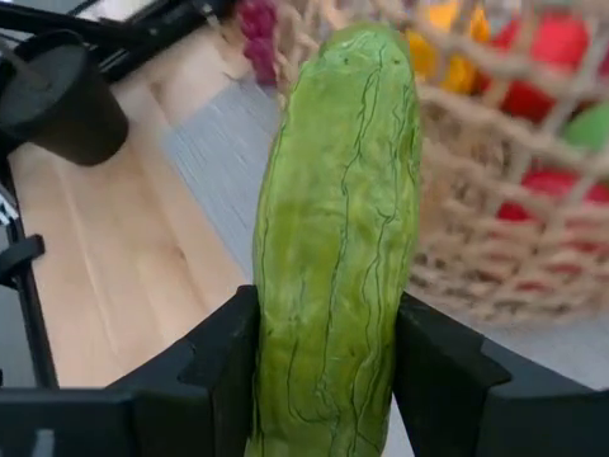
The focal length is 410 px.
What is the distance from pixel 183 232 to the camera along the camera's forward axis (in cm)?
38.1

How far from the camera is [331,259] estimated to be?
8.8cm

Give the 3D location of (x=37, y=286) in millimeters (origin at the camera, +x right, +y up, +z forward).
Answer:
(-266, -57, 394)

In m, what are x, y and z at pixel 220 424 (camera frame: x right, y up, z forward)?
(-0.013, -0.031, 0.064)

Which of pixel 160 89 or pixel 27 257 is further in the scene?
pixel 160 89

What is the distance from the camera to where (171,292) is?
0.357 m

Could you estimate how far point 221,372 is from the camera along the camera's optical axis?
6.4cm

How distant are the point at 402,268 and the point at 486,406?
0.116 feet

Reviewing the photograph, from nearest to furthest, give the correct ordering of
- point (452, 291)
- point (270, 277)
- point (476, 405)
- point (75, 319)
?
1. point (476, 405)
2. point (270, 277)
3. point (452, 291)
4. point (75, 319)

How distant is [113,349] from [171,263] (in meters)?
0.088

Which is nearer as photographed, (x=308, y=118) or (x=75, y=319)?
(x=308, y=118)

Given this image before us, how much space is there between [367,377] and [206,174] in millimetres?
345

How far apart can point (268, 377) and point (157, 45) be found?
20.27 inches

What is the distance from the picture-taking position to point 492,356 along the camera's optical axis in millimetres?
69

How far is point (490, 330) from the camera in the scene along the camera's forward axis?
0.289 metres

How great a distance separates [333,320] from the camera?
0.088 meters

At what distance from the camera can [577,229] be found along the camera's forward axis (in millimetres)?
181
